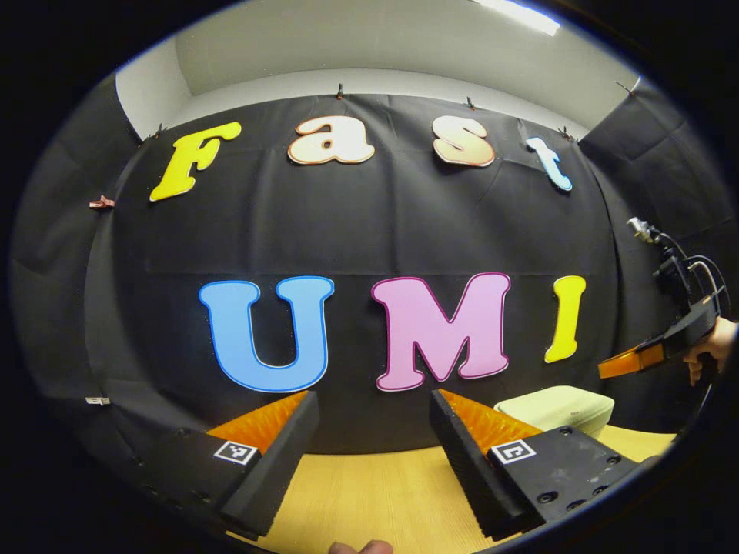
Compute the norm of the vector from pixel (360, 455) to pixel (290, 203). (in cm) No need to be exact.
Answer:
Straight line: 80 cm.
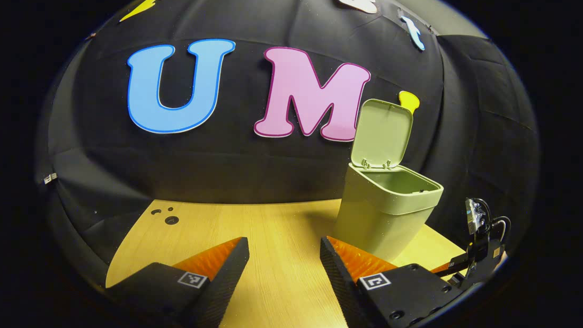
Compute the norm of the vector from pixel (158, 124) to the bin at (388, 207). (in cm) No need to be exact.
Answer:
Straight line: 58 cm.
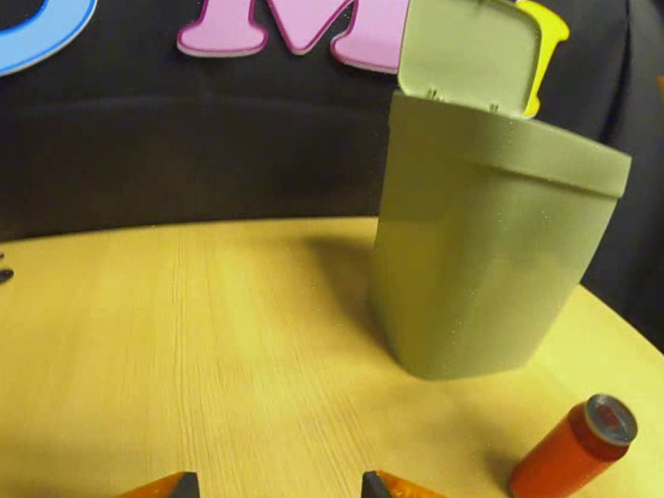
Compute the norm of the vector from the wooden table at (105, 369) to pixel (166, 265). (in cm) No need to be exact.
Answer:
Straight line: 21 cm.
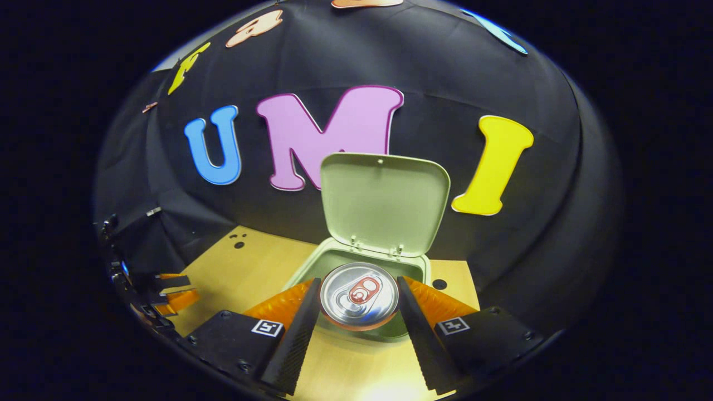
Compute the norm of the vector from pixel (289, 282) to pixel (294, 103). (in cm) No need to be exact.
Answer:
Straight line: 41 cm.
